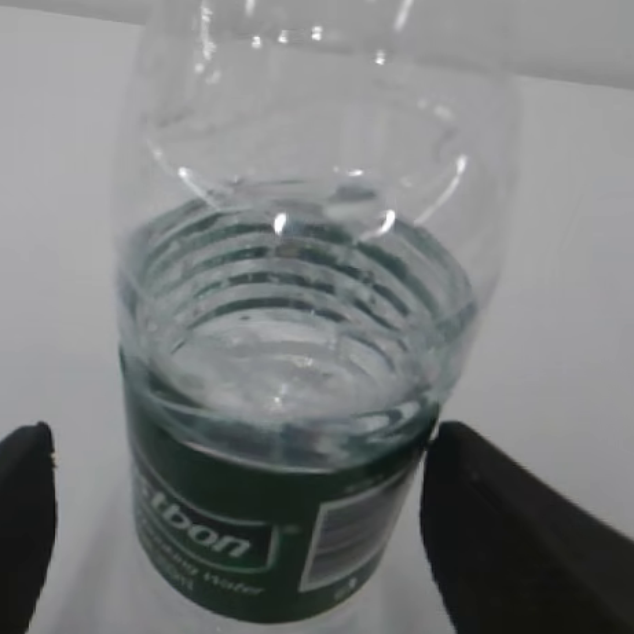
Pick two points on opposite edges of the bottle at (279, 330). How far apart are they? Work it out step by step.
Actual span ~ 12.1 cm
Edge pixels: (119, 307), (466, 357)
Span in pixels = sqrt((466 - 119)**2 + (357 - 307)**2) = 351 px
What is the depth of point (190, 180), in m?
0.306
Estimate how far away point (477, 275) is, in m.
0.263
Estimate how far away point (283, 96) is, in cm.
37.6
